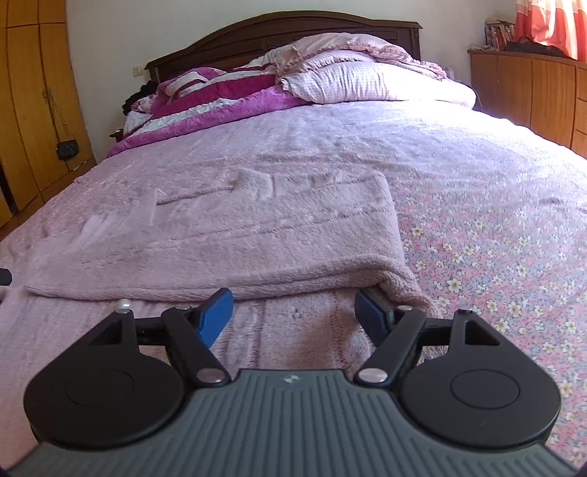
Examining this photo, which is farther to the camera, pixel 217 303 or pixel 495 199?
pixel 495 199

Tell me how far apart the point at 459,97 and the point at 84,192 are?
59.56 inches

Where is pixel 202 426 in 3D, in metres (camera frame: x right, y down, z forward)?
(-0.017, 0.037, 0.040)

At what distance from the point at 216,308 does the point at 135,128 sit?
197.8 cm

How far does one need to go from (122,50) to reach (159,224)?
2409 mm

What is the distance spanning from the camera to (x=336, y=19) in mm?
1516

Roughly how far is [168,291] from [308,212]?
0.141 meters

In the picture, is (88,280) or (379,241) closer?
(379,241)

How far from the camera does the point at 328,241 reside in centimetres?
20.4

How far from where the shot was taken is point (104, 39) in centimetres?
153.6

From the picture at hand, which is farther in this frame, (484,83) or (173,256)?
(484,83)

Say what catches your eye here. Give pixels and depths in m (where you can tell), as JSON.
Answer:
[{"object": "cabinet", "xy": [531, 91]}, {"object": "floral sheet", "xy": [495, 257], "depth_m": 0.181}, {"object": "fluffy pink garment", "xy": [228, 235], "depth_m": 0.242}, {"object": "dark headboard", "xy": [293, 26], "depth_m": 1.559}]

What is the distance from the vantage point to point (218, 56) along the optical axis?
5.476 ft

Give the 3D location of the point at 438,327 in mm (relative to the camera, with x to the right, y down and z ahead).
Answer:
(50, 33, 80)

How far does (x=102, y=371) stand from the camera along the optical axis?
0.158 ft

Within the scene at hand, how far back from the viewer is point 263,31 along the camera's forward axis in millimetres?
1579

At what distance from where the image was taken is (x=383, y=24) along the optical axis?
1.502m

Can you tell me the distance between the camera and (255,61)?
61.29 inches
